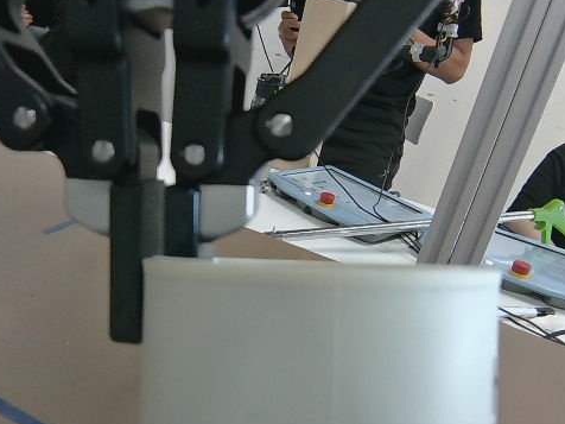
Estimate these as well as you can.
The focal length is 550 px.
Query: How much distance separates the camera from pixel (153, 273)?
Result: Approx. 10.3 cm.
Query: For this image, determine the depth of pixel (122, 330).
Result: Approx. 13.2 cm.
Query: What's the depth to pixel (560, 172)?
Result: Approx. 154.5 cm.
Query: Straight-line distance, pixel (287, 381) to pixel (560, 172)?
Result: Approx. 164.6 cm.
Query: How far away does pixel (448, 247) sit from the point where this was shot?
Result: Approx. 58.8 cm.
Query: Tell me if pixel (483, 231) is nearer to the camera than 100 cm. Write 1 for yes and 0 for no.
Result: 1
